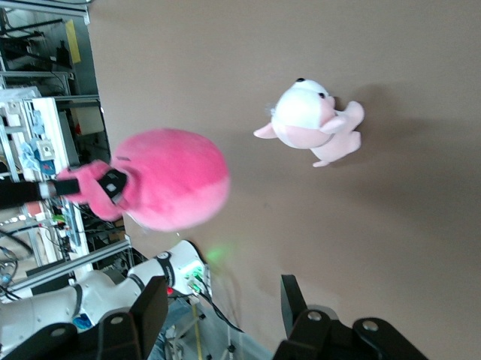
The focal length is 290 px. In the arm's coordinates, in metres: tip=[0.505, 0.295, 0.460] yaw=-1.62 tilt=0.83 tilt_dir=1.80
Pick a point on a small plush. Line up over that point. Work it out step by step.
Small plush: at (306, 121)
Spot straight below the gripper: (440, 153)
Offset right in the image ≈ -0.155 m
Offset up in the image ≈ 0.051 m
Image right, in the arm's axes = (cos(yaw), sin(yaw)) = (cos(-1.62), sin(-1.62)) = (-0.049, -0.999)
Image up, in the arm's axes = (-sin(yaw), cos(yaw)) = (0.999, -0.049)
Move = offset right × image right + offset up × image up = -0.155 × (-0.049, -0.999) + 0.051 × (0.999, -0.049) = (0.059, 0.152) m
Goal = tip + move = (0.505, 0.295) + (0.059, 0.152) = (0.564, 0.447) m
Distance to move = √(0.059² + 0.152²) = 0.163 m
Lined up before the move (within 0.02 m)? 0.163 ≥ 0.02, so no
